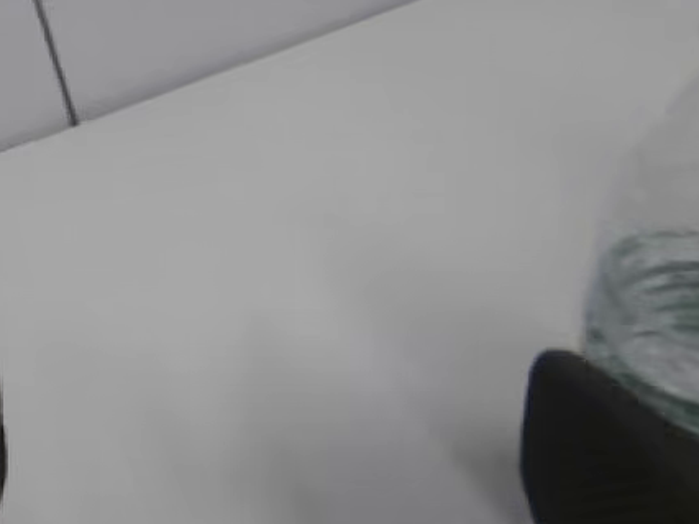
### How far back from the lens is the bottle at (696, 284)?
About 15.7 centimeters

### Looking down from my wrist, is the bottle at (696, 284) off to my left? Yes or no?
No

